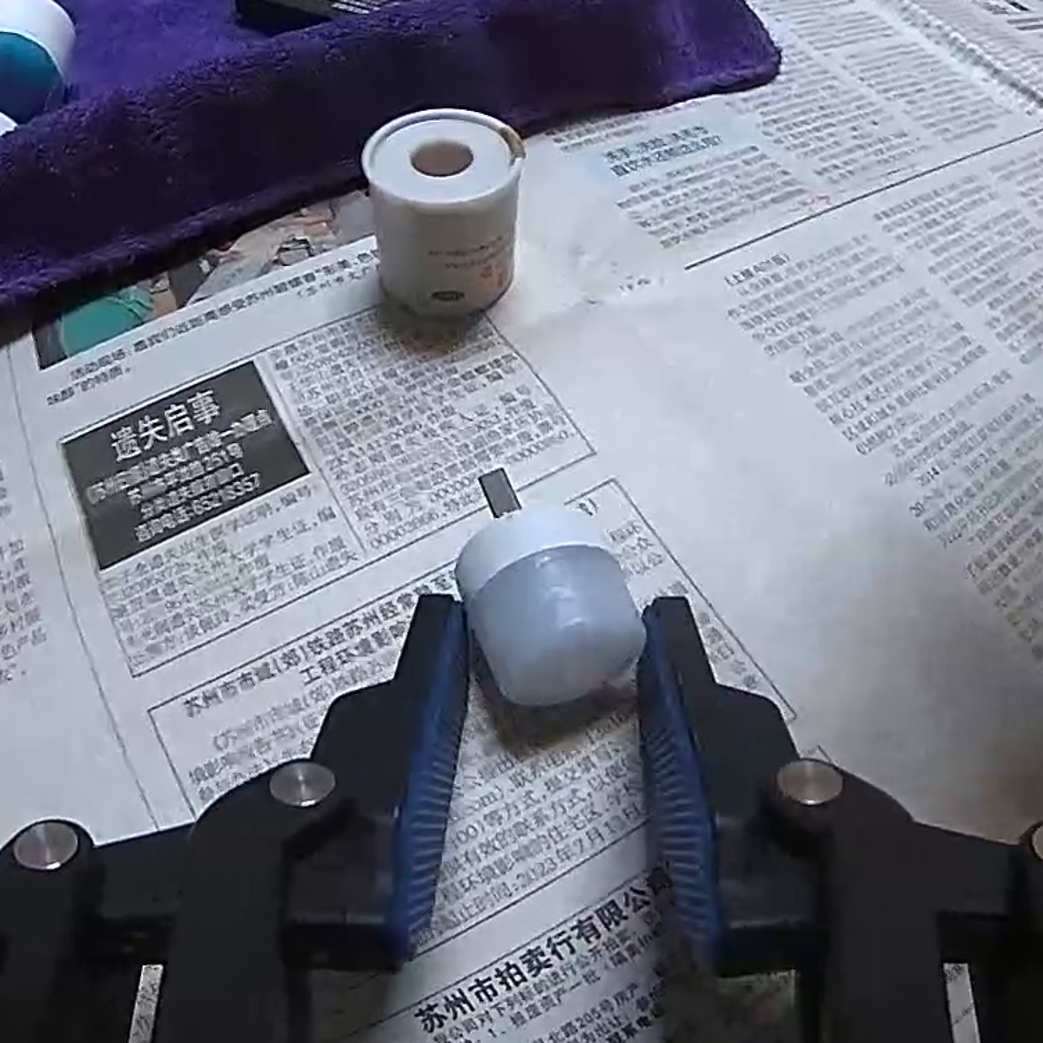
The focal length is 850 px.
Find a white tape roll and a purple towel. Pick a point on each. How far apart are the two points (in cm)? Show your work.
White tape roll: at (443, 171), depth ≈ 16.0 cm
Purple towel: at (190, 128), depth ≈ 15.8 cm
Difference in the image plane ≈ 5.5 cm
Depth difference = 16.0 - 15.8 = 0.2 cm
Distance = √(difference in the image plane² + depth difference²) = √(5.5² + 0.2²) = 5.5 cm
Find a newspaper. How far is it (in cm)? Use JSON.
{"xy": [1029, 427], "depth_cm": 16.3}
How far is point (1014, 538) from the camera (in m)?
0.15
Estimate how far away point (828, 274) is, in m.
0.19
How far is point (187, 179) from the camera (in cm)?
16.4
